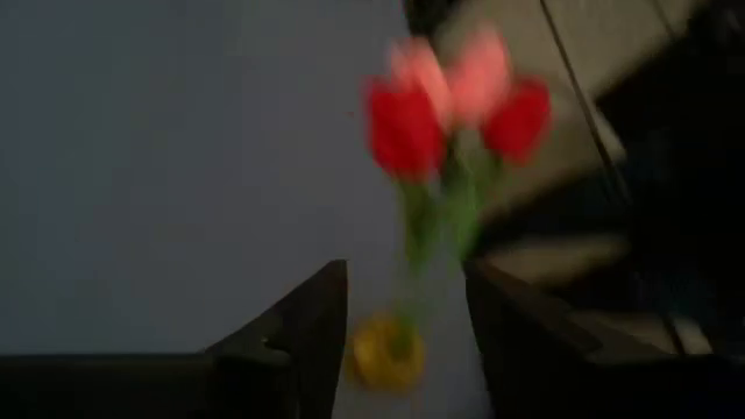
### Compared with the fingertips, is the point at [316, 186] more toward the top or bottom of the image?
The point at [316, 186] is closer to the top edge than the fingertips.

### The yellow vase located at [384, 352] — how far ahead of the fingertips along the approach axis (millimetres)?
181 mm in the pointing direction.

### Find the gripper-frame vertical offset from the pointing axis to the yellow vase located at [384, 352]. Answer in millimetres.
It's 179 mm down in the gripper's frame.

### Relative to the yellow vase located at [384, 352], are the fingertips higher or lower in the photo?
In the photo, the fingertips appear higher than the yellow vase located at [384, 352].

